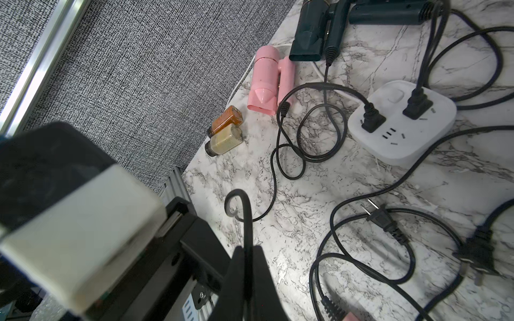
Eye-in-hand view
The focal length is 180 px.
Prompt: Work out how much the end effector should move sideways and vertically to point at the white power strip seen at [400, 122]. Tell me briefly.
Response: Approximately 20.5 cm to the right and 1.6 cm up.

Prompt: what depth is the white power strip seen at [400, 122] at
Answer in a sentence.
Response: The white power strip seen at [400, 122] sits about 24.7 cm away.

